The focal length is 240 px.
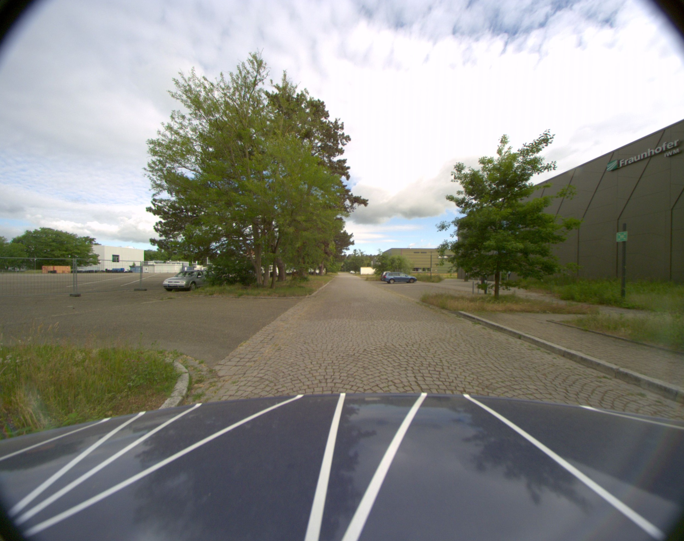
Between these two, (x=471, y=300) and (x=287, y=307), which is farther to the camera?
(x=471, y=300)

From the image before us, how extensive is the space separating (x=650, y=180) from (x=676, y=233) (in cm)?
363

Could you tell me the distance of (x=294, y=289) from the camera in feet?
56.1

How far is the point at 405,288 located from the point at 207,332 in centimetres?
1982

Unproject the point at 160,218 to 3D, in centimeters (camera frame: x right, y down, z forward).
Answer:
(-1417, -421, 1867)

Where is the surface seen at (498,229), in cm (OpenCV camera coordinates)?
(638, -180, 990)

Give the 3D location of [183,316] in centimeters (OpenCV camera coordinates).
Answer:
(-554, 149, 833)

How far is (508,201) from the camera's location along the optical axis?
35.8 feet

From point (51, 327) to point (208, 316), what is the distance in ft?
12.6

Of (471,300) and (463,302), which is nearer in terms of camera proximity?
(463,302)

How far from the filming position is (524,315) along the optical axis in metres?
8.45

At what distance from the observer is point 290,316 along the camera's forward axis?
8.95 metres

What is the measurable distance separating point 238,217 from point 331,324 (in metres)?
8.58

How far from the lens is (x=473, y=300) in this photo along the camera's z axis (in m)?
12.8

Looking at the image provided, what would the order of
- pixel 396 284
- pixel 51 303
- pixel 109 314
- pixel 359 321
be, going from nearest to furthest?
pixel 359 321, pixel 109 314, pixel 51 303, pixel 396 284

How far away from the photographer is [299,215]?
11642 mm

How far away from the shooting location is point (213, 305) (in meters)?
11.0

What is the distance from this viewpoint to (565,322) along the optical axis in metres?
7.32

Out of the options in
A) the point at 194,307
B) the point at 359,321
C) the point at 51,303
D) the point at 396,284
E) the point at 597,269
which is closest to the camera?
the point at 359,321

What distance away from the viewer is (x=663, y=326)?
200 inches

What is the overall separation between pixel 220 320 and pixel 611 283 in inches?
774

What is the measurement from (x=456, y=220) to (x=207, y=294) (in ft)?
45.2
